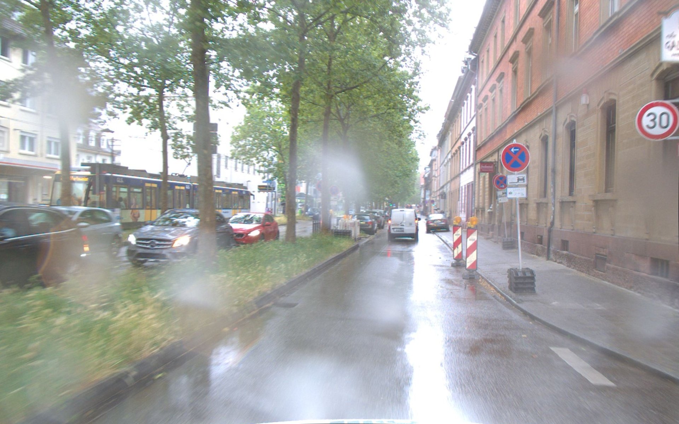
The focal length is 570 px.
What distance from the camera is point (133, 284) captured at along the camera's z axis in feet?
30.1

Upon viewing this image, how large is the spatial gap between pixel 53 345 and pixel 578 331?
21.0ft

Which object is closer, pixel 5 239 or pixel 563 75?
pixel 5 239

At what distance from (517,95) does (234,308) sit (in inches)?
770

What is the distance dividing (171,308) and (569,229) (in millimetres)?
12178

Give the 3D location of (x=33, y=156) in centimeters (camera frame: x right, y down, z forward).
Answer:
(-2142, -340, 3925)

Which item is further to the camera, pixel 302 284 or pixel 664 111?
pixel 302 284

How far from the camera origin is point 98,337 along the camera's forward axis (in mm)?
5301

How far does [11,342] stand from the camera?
5006mm

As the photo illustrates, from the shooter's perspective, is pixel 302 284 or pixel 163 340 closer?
pixel 163 340

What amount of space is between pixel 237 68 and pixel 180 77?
47.6 feet

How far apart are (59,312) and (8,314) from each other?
0.83 m

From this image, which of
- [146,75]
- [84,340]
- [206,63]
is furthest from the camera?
[146,75]

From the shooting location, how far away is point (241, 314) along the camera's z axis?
8412 millimetres

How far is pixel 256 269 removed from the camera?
11.6 m

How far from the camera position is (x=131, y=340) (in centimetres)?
552

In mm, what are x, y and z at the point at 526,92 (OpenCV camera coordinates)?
(7178, -4404, 22656)

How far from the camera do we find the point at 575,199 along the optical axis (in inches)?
601

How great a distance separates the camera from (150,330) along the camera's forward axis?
588cm

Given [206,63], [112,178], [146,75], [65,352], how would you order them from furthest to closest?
[112,178] > [146,75] > [206,63] > [65,352]

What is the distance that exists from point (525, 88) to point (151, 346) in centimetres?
2021

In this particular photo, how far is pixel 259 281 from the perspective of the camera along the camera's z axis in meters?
10.2

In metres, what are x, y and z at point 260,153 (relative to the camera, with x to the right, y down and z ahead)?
(-7.84, -4.90, 53.19)
